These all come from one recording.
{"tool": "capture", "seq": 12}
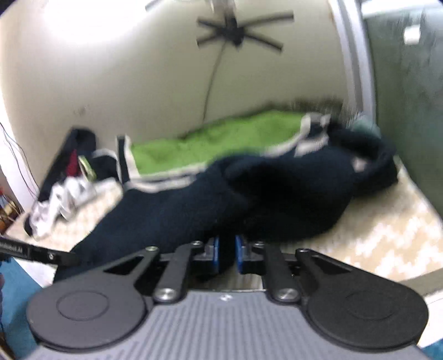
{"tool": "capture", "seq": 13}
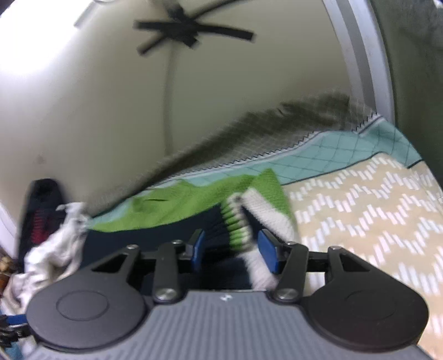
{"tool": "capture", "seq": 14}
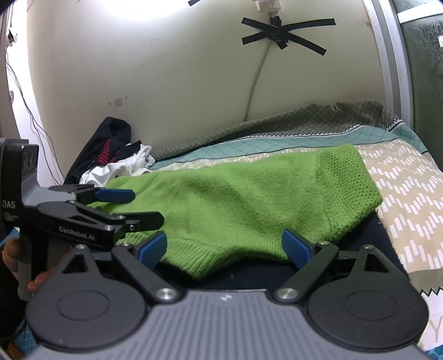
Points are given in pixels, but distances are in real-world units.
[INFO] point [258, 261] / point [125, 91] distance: 0.63 meters
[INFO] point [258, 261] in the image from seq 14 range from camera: 0.16 meters
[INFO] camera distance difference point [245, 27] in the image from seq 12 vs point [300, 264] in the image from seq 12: 0.30 meters
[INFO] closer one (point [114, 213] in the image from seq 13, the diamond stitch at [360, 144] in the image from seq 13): The diamond stitch at [360, 144] in the image from seq 13
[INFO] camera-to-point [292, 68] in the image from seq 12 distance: 0.43 meters
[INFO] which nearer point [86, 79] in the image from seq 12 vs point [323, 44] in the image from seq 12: Point [323, 44] in the image from seq 12
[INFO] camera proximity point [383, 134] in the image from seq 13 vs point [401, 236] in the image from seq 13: Point [401, 236] in the image from seq 13
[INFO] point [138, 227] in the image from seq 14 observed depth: 0.18 meters
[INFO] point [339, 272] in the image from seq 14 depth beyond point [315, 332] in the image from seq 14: 0.04 meters
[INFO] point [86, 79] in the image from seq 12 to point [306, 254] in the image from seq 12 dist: 0.72 meters
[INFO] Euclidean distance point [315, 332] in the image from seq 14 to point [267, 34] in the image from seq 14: 0.54 meters
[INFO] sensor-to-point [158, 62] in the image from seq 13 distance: 0.31 meters
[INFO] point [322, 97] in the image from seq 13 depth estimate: 0.28 meters
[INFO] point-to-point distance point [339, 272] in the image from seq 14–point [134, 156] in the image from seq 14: 0.48 meters
